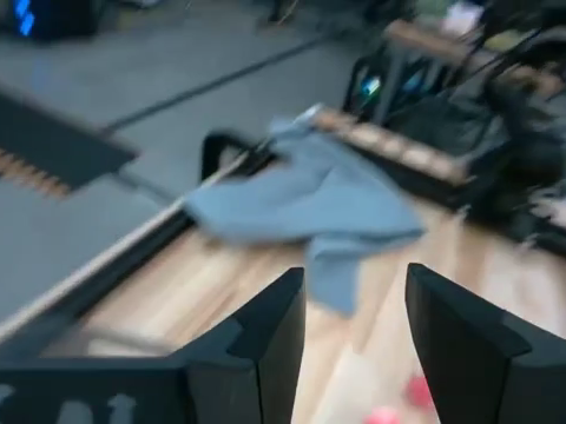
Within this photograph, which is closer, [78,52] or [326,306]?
[326,306]

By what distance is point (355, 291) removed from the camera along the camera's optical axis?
1.433ft

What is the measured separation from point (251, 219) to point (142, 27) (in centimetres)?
390.2

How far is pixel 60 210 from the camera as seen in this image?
1.726 metres

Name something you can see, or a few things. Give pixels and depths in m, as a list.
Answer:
- grey-blue cloth (303, 212): 0.475 m

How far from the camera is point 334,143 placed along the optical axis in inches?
27.61

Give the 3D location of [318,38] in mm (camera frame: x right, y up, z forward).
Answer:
(440, 2092, 4578)

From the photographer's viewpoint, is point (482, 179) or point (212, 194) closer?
point (212, 194)

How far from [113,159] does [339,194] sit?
181.6 centimetres

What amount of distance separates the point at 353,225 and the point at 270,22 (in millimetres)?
4780

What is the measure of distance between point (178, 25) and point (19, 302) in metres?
3.416

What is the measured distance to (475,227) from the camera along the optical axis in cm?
58.2

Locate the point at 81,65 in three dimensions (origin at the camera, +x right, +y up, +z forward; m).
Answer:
(-1.433, 1.054, 2.878)

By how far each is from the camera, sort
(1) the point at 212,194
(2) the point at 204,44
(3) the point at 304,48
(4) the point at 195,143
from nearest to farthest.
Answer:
(1) the point at 212,194
(4) the point at 195,143
(2) the point at 204,44
(3) the point at 304,48

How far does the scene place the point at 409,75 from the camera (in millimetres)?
2583

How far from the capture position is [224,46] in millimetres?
3721

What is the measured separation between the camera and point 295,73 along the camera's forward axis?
352.2 cm

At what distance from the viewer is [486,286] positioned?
482 mm
